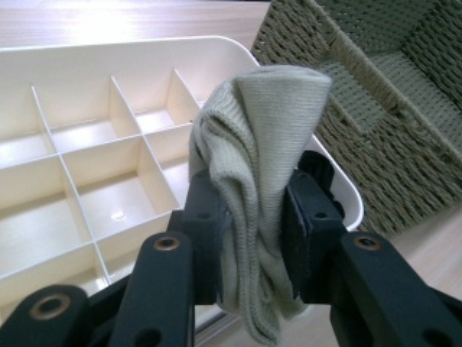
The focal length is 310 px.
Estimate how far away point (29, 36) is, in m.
0.31
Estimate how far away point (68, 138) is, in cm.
25.8
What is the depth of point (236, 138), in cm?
8.9
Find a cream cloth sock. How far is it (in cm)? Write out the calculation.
Location: (256, 120)
Edges: (236, 313), (266, 66)
Apparent size = sqrt((266 - 236)^2 + (313 - 66)^2) = 249 px
Physical size: about 7.2 cm
Depth = focal length * physical size / apparent size = 310 * 7.2 / 249 = 9.0 cm
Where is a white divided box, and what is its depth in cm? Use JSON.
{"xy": [29, 162], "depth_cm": 18.8}
